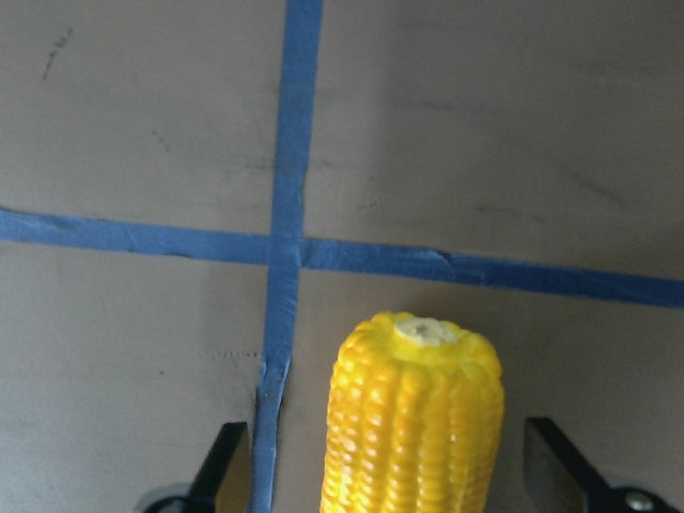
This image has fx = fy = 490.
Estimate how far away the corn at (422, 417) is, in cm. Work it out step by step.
True size ≈ 4.9 cm
Opposite edges: (327, 410), (500, 423)
Size in the image = √((500 − 327)² + (423 − 410)²) = 173 px
Distance = focal length × true size ÷ size in the image = 490 × 4.9 ÷ 173 = 13.9 cm
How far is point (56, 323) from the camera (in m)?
0.17
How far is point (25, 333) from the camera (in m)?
0.17
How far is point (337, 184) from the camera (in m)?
0.15
